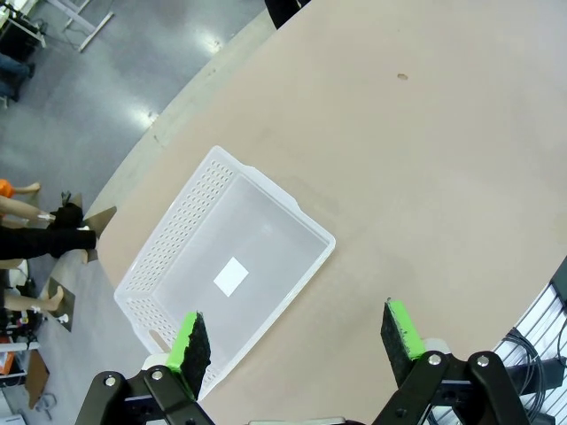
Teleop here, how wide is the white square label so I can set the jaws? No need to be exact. Around 4 centimetres.
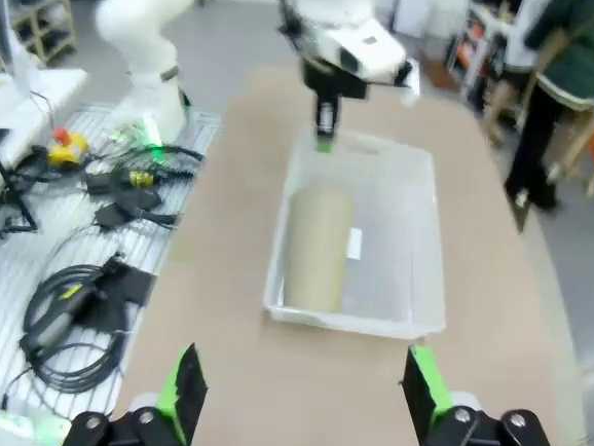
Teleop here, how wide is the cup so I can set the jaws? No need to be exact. Around 7 centimetres.
